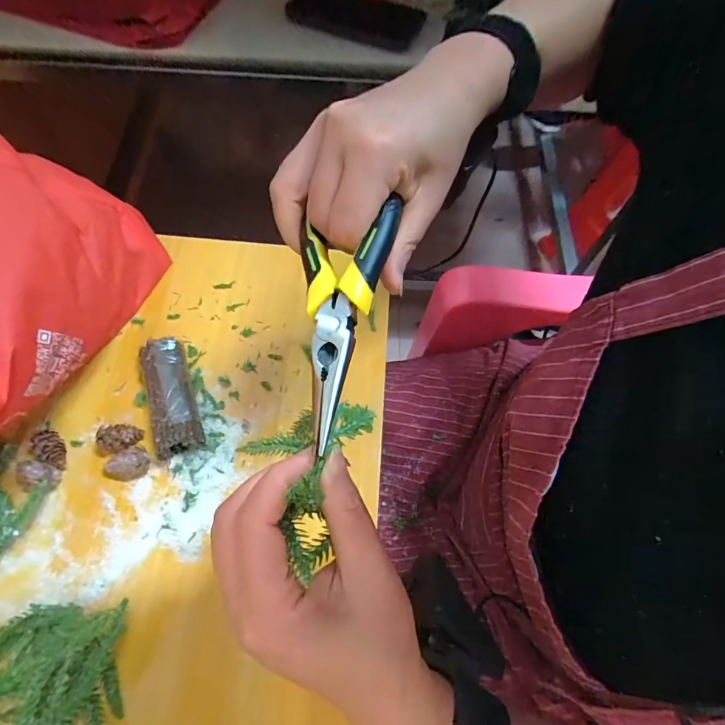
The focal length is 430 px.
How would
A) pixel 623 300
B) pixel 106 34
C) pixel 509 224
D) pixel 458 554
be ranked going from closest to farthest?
pixel 623 300, pixel 458 554, pixel 106 34, pixel 509 224

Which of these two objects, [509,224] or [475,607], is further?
[509,224]

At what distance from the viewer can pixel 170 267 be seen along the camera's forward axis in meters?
0.452

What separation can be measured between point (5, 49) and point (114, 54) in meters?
0.142

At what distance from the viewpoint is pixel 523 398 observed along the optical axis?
0.904 feet

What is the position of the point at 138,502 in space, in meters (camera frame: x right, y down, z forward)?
(-0.186, 0.116, 0.356)

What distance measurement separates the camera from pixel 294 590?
158mm

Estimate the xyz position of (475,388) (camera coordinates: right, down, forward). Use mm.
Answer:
(120, 28, 456)

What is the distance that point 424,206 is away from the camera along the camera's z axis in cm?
21.7

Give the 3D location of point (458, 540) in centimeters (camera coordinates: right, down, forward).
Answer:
(9.2, 17.1, 41.1)

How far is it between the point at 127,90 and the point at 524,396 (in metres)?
0.624

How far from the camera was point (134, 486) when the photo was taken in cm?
36.1

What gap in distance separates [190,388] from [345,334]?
25.2 centimetres

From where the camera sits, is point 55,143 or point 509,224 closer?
point 55,143

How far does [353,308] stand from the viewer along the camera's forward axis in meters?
0.197

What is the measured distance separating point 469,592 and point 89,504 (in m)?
0.333

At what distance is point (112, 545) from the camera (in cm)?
34.2

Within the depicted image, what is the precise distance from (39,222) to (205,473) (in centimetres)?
23.6

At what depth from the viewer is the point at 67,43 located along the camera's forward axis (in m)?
0.538

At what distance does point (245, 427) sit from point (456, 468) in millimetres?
212

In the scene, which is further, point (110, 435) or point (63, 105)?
point (63, 105)

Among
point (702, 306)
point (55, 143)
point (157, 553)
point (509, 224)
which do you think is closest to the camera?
point (702, 306)

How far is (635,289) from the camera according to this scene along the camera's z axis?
8.72 inches
